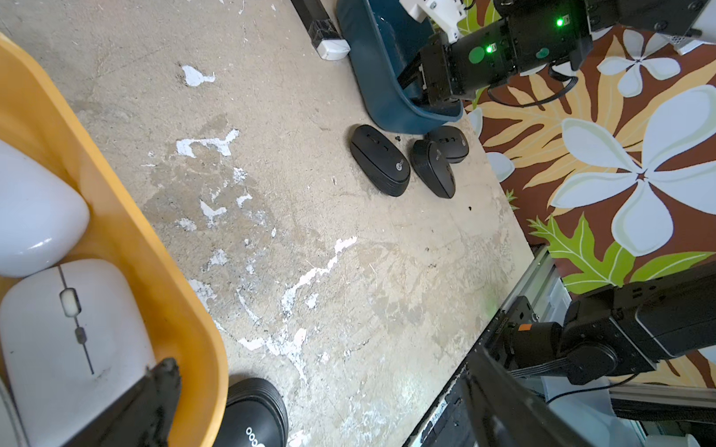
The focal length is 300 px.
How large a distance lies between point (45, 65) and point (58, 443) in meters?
0.225

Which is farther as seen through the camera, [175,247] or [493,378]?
[175,247]

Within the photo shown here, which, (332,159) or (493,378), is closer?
(493,378)

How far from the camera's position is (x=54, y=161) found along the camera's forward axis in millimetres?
169

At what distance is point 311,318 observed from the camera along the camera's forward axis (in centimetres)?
27.2

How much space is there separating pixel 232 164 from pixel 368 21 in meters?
0.269

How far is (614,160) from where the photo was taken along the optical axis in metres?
0.578

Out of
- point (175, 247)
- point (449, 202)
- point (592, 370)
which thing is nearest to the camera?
point (175, 247)

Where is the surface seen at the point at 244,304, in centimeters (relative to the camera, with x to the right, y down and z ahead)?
(-9.2, 6.1, 23.6)

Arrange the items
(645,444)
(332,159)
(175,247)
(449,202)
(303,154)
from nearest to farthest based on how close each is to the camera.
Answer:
(175,247)
(303,154)
(332,159)
(449,202)
(645,444)

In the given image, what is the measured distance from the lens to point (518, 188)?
0.695m

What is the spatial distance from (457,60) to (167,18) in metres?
0.299

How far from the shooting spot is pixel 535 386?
485 mm

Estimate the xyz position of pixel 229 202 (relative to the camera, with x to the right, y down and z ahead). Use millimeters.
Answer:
(-113, -18, 249)

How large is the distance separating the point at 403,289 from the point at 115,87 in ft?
1.097

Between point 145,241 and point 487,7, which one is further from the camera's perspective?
point 487,7

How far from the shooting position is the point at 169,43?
0.250 m

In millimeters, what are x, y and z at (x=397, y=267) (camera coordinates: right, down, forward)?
(45, 48, 367)

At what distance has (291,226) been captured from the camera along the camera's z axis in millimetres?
284

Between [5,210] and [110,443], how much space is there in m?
0.159

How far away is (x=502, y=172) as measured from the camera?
0.707 m

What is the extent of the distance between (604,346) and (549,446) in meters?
0.381

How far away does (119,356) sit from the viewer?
0.506 feet
